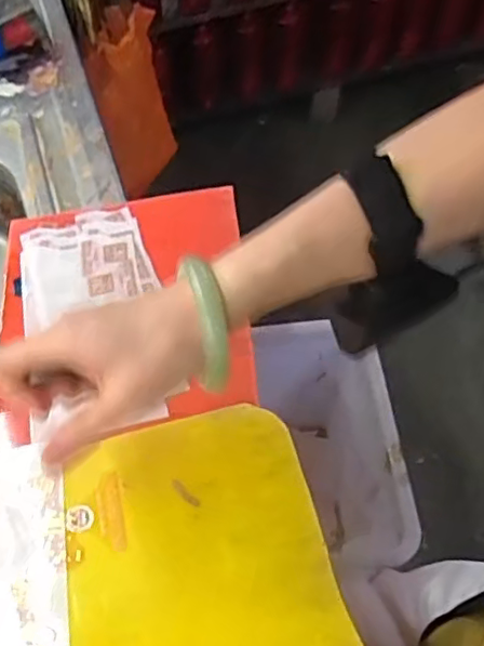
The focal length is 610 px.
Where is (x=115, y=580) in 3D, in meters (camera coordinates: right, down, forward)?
(-0.084, 0.171, 0.377)

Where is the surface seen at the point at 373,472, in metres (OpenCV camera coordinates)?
(0.204, 0.239, 0.981)

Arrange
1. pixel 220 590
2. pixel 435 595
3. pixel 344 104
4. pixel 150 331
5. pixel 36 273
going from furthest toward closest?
1. pixel 344 104
2. pixel 36 273
3. pixel 435 595
4. pixel 220 590
5. pixel 150 331

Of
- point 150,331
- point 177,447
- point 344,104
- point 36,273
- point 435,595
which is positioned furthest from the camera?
point 344,104

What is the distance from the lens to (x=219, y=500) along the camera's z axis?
1.339 feet

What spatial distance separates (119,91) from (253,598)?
32.87 inches

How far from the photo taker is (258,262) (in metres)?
0.34

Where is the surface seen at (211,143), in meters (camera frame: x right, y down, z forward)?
(-0.105, -0.499, 1.949)

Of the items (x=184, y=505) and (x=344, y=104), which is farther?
(x=344, y=104)

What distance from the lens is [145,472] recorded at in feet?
1.38

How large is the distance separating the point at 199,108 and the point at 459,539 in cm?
132.6

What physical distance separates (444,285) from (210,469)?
185 mm

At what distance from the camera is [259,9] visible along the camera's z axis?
1.71m

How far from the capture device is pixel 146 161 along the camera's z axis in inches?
43.16

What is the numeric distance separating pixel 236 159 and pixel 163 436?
166.7cm

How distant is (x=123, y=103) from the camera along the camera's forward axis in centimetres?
101.5

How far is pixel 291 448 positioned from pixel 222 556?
0.296 feet

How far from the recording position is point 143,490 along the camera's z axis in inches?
16.29

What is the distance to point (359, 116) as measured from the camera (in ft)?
6.91

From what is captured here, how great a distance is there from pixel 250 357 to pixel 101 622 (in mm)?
228

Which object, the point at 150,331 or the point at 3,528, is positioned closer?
the point at 150,331

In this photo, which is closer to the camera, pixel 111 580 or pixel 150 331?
pixel 150 331

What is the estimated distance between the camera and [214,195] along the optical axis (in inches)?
24.20
